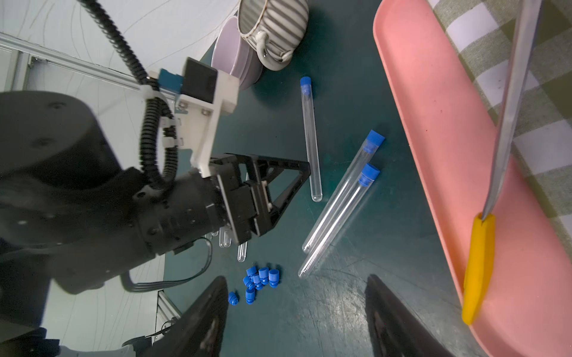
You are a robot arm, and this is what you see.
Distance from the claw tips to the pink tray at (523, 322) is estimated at 15.8 centimetres.
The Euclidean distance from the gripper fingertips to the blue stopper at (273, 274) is 21.8 centimetres.
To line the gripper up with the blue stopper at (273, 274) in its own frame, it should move 3.1 centimetres left and 16.6 centimetres down.
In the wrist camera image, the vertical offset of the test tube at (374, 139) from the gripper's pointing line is 2.5 centimetres up.
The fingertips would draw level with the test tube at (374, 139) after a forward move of 13.8 centimetres.
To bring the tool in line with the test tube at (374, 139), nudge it right.
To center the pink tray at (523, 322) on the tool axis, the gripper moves 14.9 centimetres right and 5.2 centimetres down.
